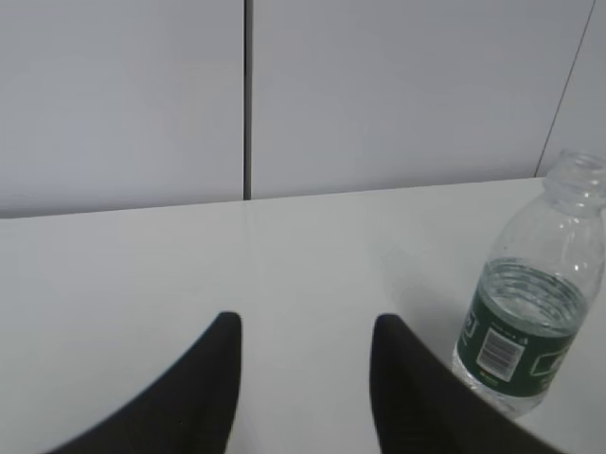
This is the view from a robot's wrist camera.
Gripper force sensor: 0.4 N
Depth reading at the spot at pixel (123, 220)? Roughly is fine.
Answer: 466 mm.
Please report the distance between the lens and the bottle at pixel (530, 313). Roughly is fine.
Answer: 256 mm.
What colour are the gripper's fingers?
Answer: Black or dark grey.
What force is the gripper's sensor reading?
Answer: The gripper force sensor reads 0.4 N.
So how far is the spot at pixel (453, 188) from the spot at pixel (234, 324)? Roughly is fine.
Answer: 520 mm.
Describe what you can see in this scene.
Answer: A clear plastic bottle with a green label stands on a plain white surface at the right. Behind the surface is a pale grey panelled wall with a dark vertical seam. Two dark gripper fingers reach in from the bottom of the view.
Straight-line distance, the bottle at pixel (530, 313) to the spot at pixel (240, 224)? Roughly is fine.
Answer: 293 mm.
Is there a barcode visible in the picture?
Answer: Yes, there is.
